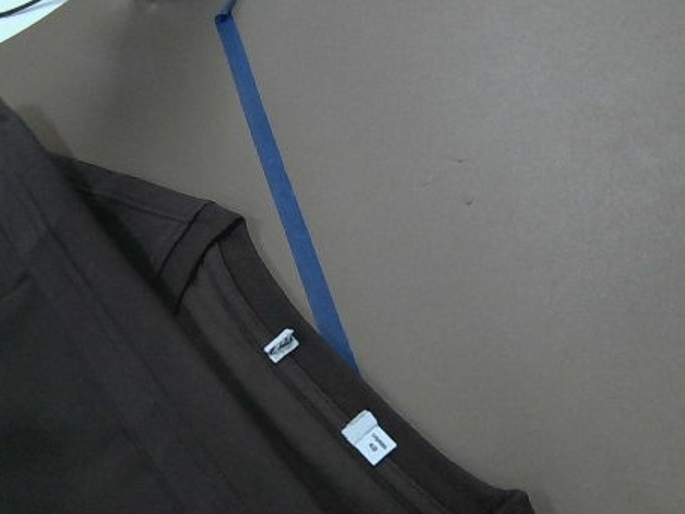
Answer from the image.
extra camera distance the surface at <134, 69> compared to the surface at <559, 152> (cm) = 8
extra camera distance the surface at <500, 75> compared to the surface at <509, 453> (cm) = 7
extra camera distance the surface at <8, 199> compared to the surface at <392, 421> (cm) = 9
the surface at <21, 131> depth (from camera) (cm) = 36
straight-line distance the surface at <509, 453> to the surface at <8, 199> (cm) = 27
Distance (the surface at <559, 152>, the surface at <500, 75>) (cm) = 5
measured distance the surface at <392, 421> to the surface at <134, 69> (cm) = 24
